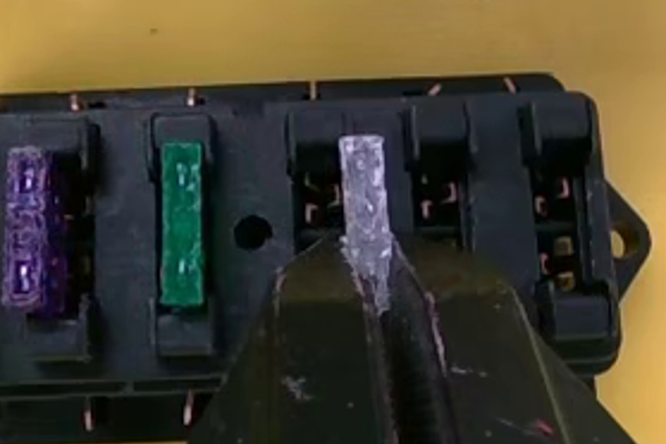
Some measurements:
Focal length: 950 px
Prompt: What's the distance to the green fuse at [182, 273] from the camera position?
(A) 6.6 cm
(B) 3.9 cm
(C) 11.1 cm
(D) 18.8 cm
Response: C

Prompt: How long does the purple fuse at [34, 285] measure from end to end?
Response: 2.0 cm.

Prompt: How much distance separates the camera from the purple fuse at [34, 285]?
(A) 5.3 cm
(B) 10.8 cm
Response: B

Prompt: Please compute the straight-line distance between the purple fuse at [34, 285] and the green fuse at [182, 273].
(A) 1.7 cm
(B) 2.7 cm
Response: A

